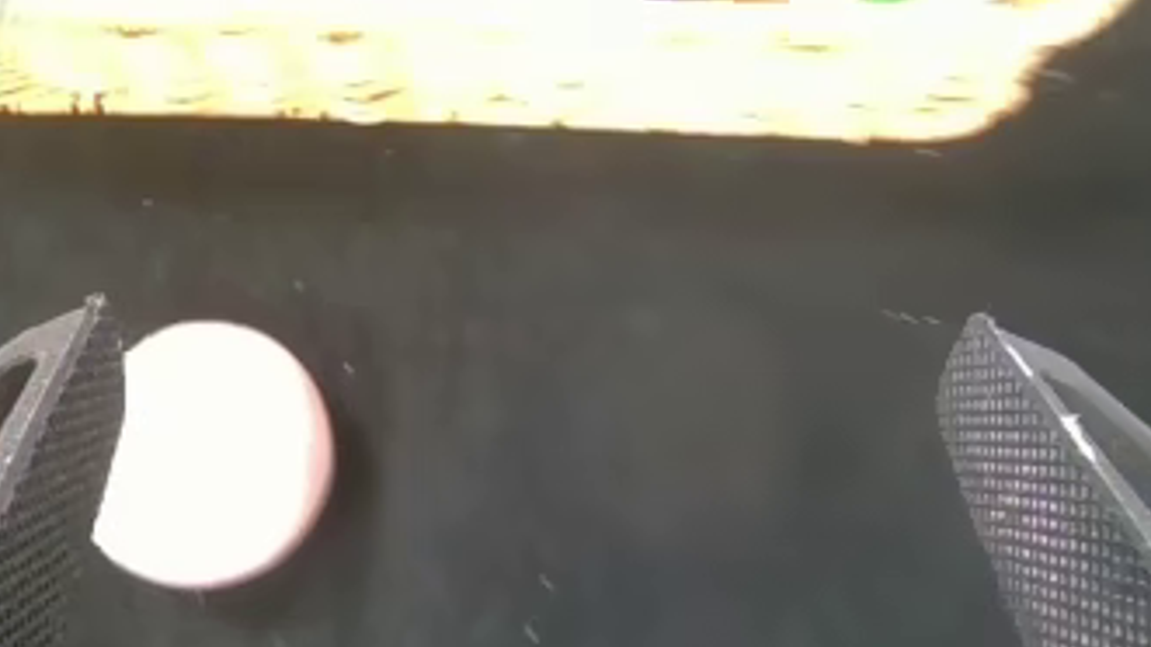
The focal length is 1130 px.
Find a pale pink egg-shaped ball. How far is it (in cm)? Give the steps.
Position in the image: (220, 474)
Edge pixels: (197, 588), (245, 328)
Size in pixels = √((245 - 197)² + (588 - 328)²) = 264 px
Real size ≈ 6.9 cm
Depth = focal length × real size / size in pixels = 1130 × 6.9 / 264 = 29.5 cm
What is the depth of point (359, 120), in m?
0.336
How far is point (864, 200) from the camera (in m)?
0.322
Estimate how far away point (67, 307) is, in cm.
33.7
